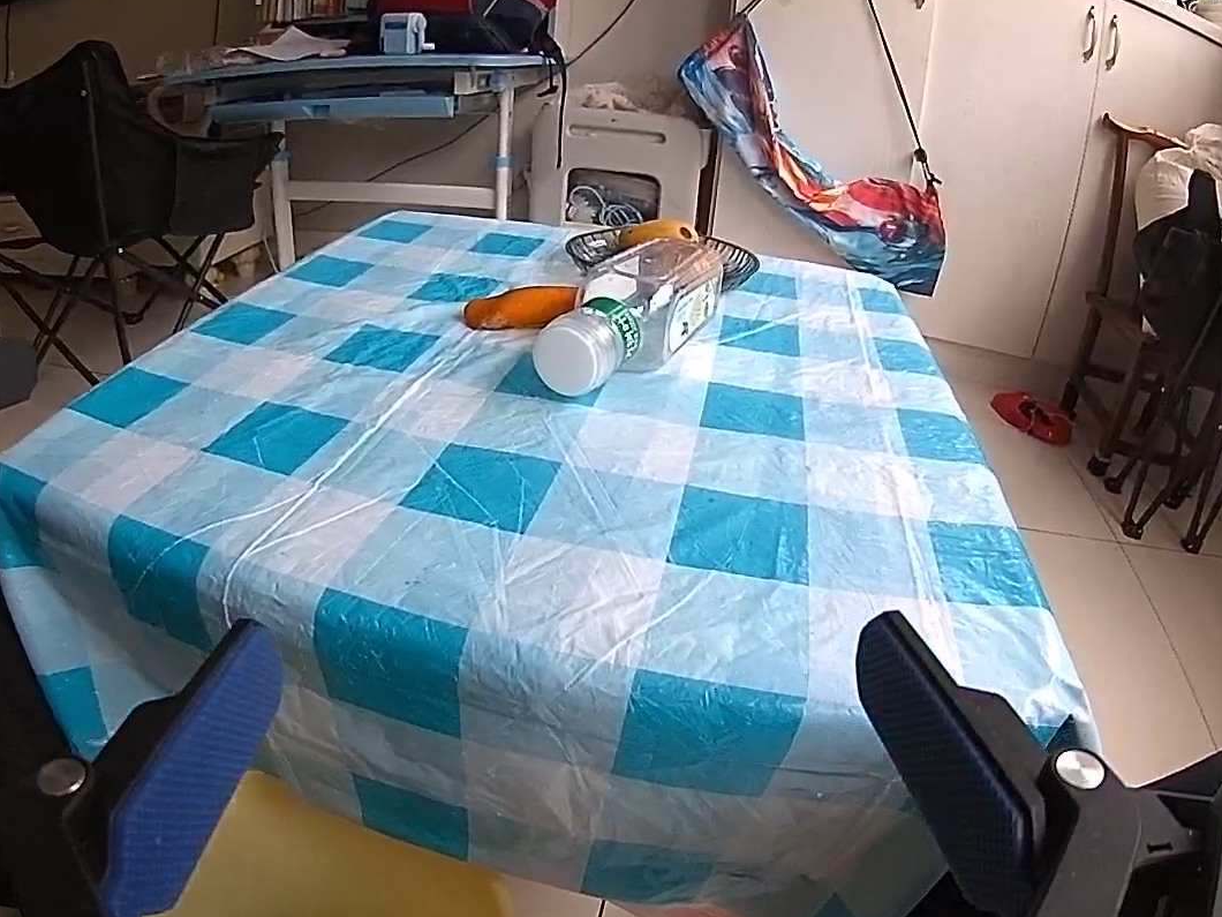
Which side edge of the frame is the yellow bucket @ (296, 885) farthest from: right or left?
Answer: Right.
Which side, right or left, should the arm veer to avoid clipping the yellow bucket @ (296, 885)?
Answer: Right.
